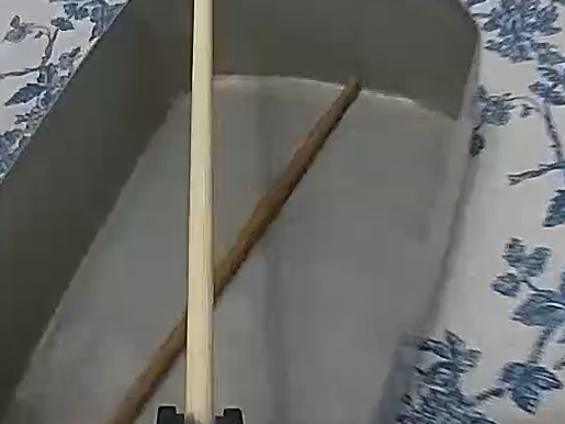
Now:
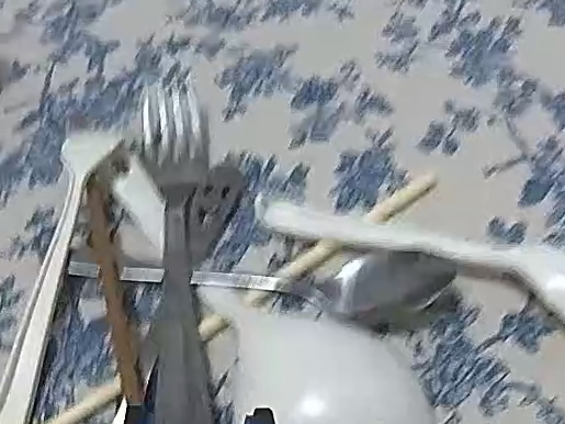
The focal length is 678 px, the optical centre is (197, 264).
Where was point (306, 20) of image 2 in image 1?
out of view
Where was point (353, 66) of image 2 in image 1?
out of view
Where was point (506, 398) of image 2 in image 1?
out of view
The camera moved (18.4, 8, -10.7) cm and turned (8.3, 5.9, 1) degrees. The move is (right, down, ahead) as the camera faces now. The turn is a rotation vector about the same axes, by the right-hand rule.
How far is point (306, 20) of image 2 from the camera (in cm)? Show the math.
Same point in image 1: out of view, so can't triangulate
Estimated depth ≈ 33.6 cm
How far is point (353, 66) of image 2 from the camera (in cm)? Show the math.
Same point in image 1: out of view, so can't triangulate
Estimated depth ≈ 30.3 cm
